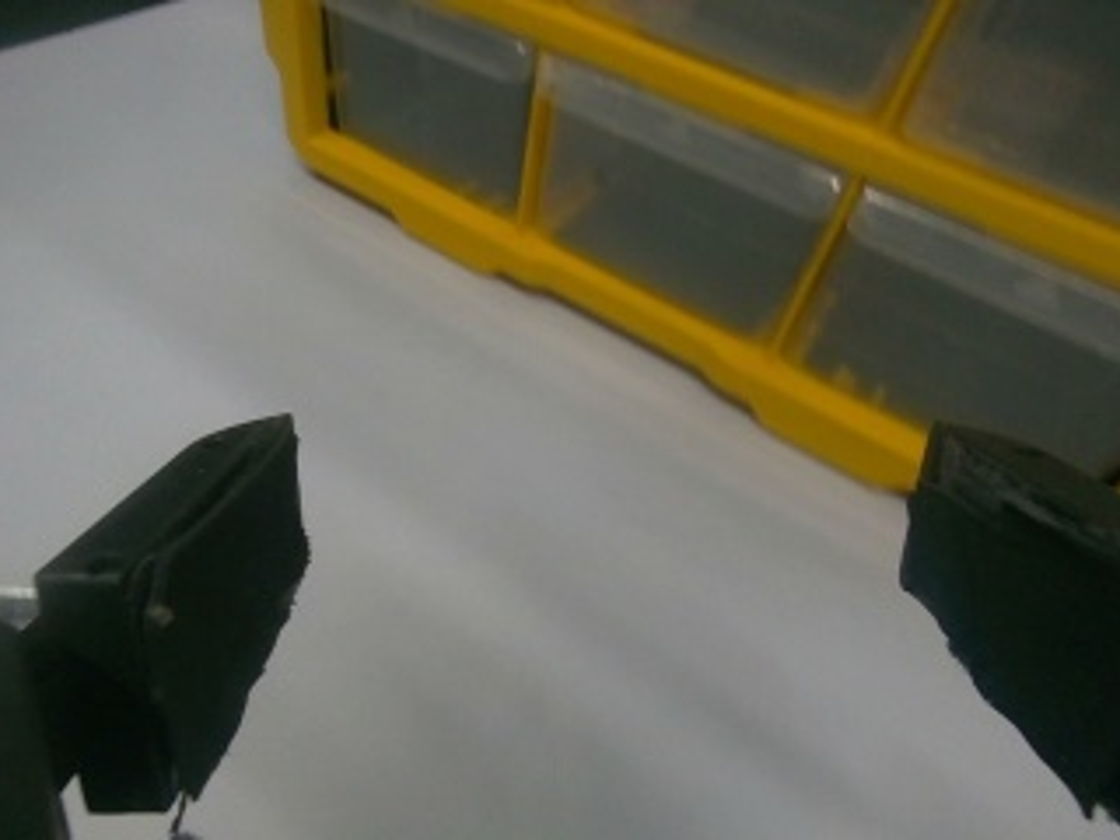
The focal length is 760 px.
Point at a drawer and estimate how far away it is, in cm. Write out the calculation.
Location: (680, 201)
Edges: (552, 142), (805, 261)
Size in the image = √((805 − 552)² + (261 − 142)²) = 280 px
Real size ≈ 10.8 cm
Distance from the camera = focal length × real size ÷ size in the image = 760 × 10.8 ÷ 280 = 29.3 cm
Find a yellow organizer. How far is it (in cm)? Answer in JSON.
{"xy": [897, 201], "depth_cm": 23.2}
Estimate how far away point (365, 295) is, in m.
0.333
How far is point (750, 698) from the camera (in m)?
0.230
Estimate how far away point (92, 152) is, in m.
0.381
